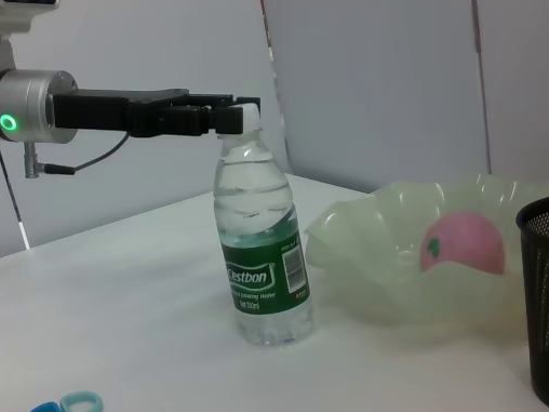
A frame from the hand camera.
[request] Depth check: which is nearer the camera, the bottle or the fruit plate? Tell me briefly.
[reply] The bottle, I think.
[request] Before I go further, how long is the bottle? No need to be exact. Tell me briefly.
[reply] I'd say 6 in.
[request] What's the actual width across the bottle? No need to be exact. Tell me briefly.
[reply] I'd estimate 2 in.
